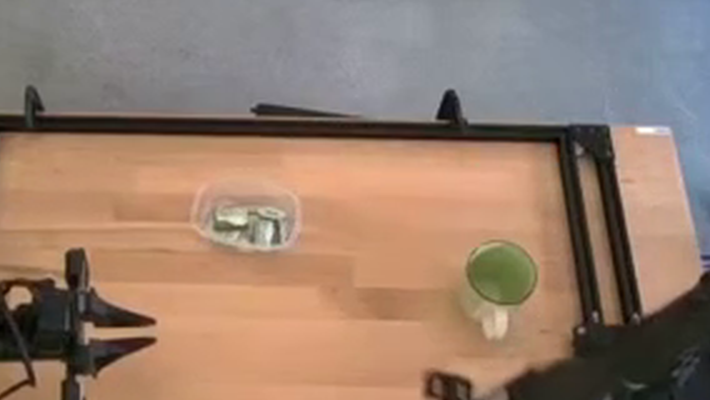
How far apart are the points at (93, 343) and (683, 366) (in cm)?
65.0
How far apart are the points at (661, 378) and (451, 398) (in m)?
0.244
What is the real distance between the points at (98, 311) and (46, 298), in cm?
7.6
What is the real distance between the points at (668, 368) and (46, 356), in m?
0.682
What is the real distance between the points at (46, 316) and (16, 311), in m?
0.080
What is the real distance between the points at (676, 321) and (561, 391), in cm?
10.8
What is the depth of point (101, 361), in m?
0.867
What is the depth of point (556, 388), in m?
0.676
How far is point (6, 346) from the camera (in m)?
0.830
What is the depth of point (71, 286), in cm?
87.9
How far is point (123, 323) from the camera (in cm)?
88.1
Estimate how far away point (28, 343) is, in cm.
82.2
